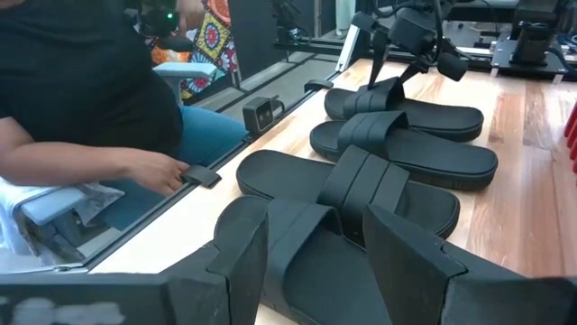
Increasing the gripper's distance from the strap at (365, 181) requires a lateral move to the left.
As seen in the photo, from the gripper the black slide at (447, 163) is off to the right.
